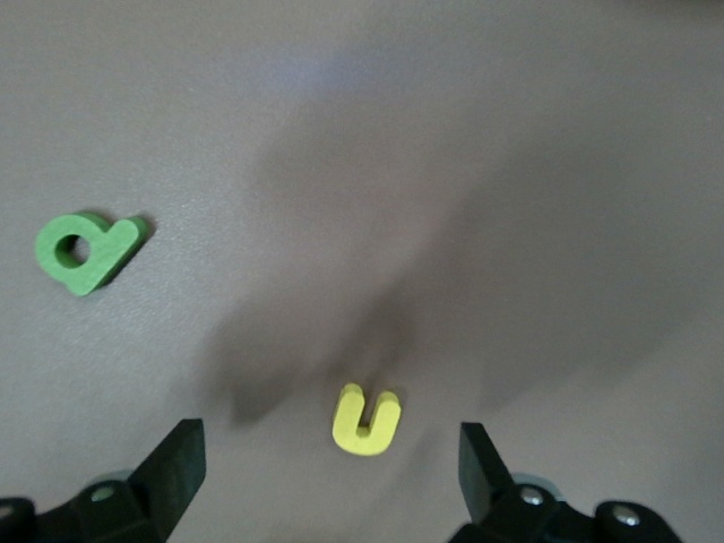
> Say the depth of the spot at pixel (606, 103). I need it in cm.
15 cm.
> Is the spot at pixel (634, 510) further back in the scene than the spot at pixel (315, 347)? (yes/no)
No.
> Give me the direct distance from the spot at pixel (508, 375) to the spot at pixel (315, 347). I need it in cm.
8 cm.
